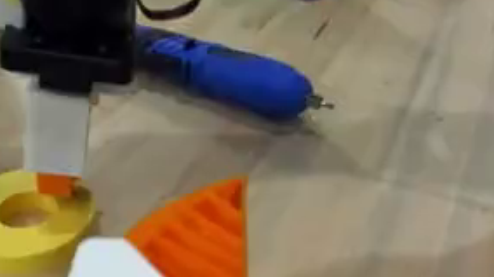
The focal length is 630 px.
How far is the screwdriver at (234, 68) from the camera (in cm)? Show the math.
Actual span ≈ 4.5 cm
Opposite edges: (224, 102), (241, 50)
Span in the image = √((241 − 224)² + (102 − 50)²) = 55 px
Depth = focal length × actual span / span in the image = 630 × 4.5 / 55 = 51.5 cm
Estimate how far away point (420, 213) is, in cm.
44.2
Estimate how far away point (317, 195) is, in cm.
45.3
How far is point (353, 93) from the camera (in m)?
0.577
